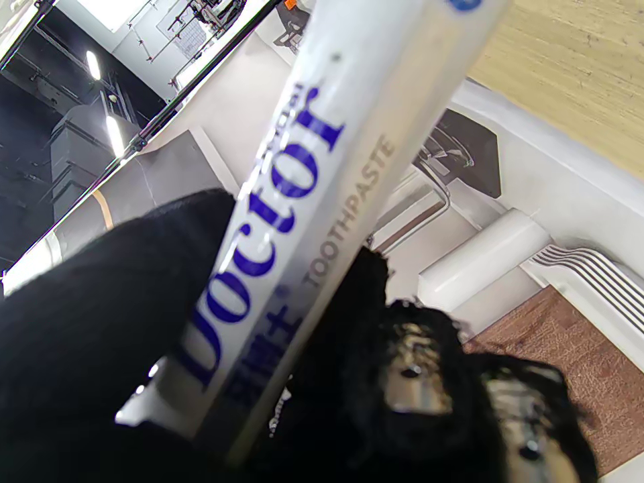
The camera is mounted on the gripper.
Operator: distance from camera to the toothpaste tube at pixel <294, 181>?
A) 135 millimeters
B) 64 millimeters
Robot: B)
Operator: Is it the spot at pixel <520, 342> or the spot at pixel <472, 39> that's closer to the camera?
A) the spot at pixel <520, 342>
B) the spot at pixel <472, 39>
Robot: B)
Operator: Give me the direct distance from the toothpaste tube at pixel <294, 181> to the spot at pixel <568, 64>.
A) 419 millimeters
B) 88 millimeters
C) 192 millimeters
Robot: A)
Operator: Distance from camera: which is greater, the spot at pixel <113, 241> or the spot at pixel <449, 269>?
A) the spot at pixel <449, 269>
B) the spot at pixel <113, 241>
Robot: A)
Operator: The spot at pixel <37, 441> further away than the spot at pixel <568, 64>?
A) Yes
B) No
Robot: B)
